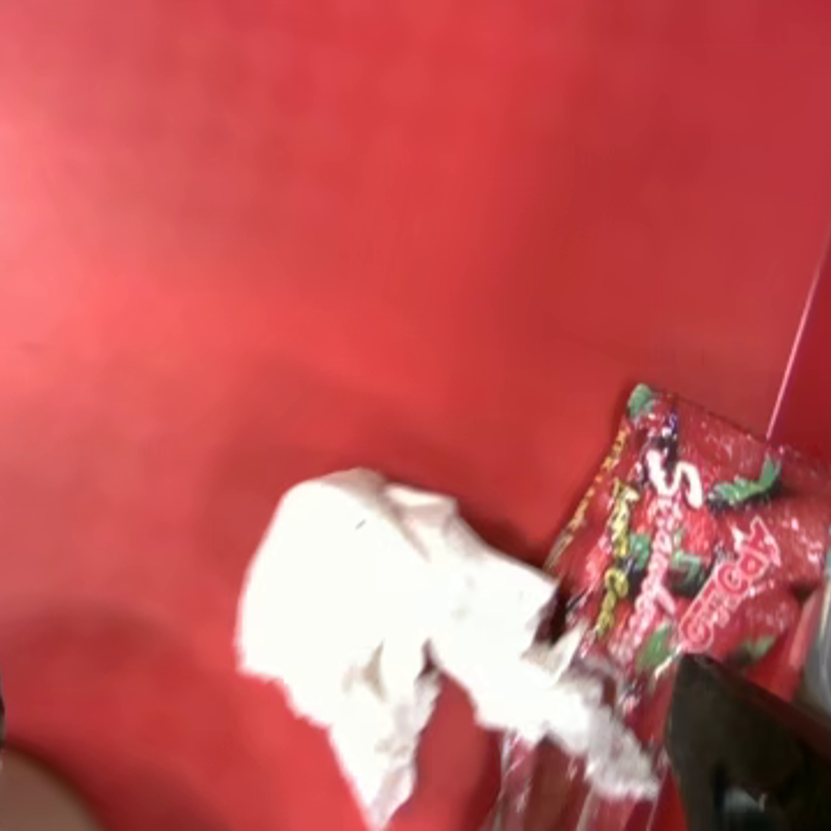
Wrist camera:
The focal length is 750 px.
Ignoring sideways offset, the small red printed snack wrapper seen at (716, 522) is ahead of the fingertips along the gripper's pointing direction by 8 centimetres.
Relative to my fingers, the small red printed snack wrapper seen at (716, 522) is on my right.
